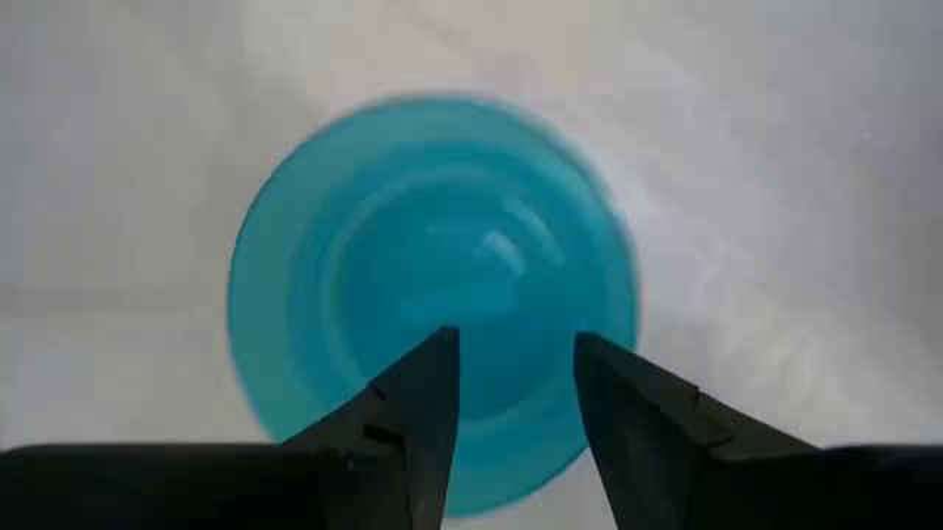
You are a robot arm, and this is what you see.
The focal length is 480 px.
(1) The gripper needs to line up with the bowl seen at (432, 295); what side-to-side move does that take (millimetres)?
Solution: Left 24 millimetres
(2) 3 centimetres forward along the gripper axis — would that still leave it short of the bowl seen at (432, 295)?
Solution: Yes
